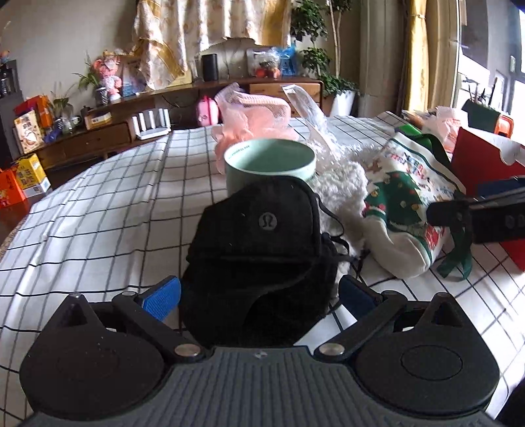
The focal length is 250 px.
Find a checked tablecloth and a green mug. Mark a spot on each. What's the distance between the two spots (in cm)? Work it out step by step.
Checked tablecloth: pixel (98, 213), depth ≈ 28.1 cm
Green mug: pixel (269, 164), depth ≈ 25.9 cm
Offset across the image ≈ 23.4 cm
Depth offset = 28.1 - 25.9 = 2.2 cm
Straight-line distance = √(offset across the image² + depth offset²) = √(23.4² + 2.2²) = 23.5 cm
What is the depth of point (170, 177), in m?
0.34
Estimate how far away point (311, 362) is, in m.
0.05
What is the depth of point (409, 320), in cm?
7.7
